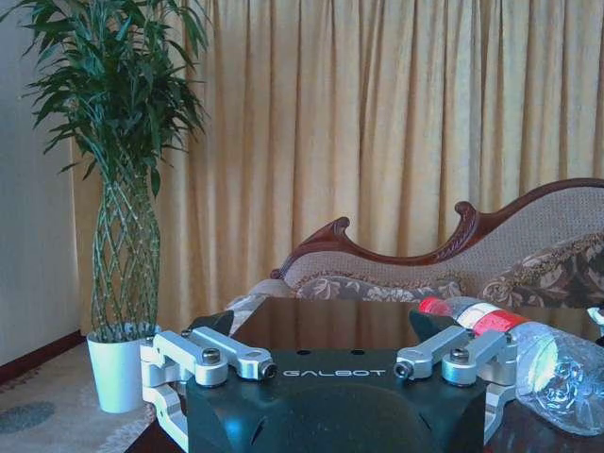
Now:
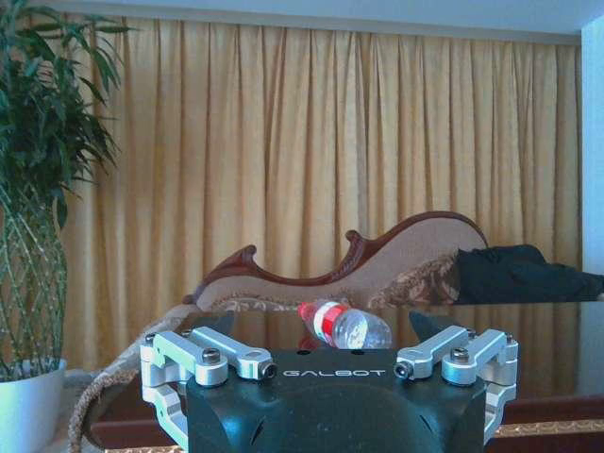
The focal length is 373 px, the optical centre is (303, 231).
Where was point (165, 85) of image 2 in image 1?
[254, 46]
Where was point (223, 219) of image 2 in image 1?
[313, 189]
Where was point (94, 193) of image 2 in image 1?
[187, 163]
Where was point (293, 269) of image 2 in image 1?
[391, 246]
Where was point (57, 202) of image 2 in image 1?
[150, 171]
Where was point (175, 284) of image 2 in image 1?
[264, 257]
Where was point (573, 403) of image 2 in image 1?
out of view
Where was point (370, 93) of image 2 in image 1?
[489, 36]
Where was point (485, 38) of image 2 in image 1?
out of view
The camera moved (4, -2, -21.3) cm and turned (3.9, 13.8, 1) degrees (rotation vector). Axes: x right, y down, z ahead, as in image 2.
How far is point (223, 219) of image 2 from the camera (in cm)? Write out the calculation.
In image 1: (313, 189)
Lens distortion: small
Corrected for the turn = (313, 189) rotated by (-3.9, -13.8, -1) degrees = (222, 215)
Parallax in y = 215 - 219 = -4 px, too small to triangulate
Estimated depth ≈ 249.1 cm
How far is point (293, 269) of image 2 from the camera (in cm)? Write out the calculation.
In image 1: (391, 246)
Lens distortion: small
Corrected for the turn = (391, 246) rotated by (-3.9, -13.8, -1) degrees = (300, 270)
Parallax in x = 300 - 293 = 7 px, too small to triangulate
Estimated depth ≈ 253.6 cm
